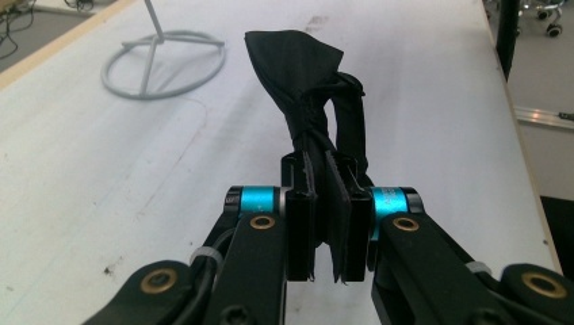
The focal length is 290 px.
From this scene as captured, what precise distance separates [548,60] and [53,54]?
2000 mm

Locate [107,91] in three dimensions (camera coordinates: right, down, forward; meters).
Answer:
(-0.188, -0.074, 0.306)

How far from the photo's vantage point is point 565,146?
43.14 inches

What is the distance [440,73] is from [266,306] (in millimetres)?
326

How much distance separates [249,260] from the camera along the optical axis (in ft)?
0.190

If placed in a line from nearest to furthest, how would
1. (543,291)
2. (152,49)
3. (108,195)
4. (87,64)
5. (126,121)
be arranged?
(543,291) < (108,195) < (126,121) < (152,49) < (87,64)

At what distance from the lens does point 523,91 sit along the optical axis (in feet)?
4.362

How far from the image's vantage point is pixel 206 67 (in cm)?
32.6

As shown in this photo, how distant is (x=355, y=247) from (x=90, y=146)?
0.260 meters

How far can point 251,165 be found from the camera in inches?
9.15

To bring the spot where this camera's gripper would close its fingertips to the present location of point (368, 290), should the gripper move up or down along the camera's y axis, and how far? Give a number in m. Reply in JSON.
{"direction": "down", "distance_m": 0.067}

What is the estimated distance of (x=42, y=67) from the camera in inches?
13.47

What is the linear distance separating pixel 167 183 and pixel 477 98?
28.9 cm

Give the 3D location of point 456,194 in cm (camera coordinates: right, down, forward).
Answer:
(12.1, 2.3, 20.9)

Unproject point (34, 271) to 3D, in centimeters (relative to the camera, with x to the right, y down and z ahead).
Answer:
(-16.0, 6.9, 18.5)

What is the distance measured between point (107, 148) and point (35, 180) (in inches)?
2.22

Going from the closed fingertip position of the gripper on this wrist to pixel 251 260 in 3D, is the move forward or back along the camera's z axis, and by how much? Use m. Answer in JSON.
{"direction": "back", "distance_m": 0.056}

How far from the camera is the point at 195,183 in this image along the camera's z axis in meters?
0.224

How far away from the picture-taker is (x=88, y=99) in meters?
0.298

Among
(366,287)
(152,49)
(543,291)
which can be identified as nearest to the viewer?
(543,291)

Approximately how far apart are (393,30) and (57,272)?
40.6cm

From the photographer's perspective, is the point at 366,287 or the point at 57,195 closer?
the point at 366,287

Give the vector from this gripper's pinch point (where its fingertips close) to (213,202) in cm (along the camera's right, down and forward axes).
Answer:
(-6.3, 2.2, 9.9)

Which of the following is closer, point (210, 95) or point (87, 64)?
point (210, 95)

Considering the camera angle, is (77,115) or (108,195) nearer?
(108,195)

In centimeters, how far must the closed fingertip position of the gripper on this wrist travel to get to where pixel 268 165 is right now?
12.1

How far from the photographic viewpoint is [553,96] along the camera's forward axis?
4.251 feet
